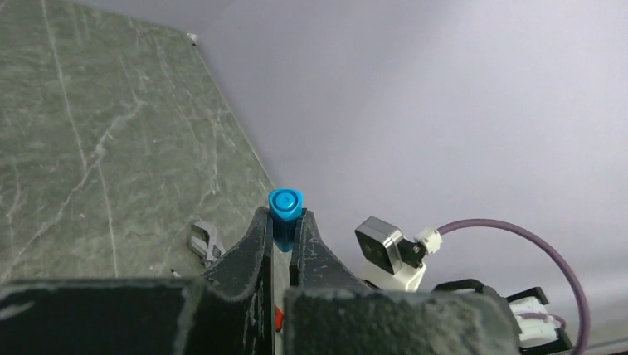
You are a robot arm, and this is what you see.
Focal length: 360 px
Q1. Is point x=315, y=42 less than 40 centimetres away from where the picture was taken?
A1. No

Q2. Depth of point x=66, y=74 from the viewer? Answer in cm. No need to be exact.
A2. The depth is 51 centimetres.

Q3. Depth of point x=356, y=230 from the viewer? Answer in cm. No need to be exact.
A3. The camera is 33 centimetres from point x=356, y=230.

Q4. Estimate the distance that separates point x=289, y=110 and point x=66, y=74. Answer in cm. No need to be exact.
A4. 45 centimetres or so.

Q5. Please identify which of point x=289, y=110 and point x=187, y=175 is nearest the camera.
A5. Pretty sure it's point x=187, y=175.

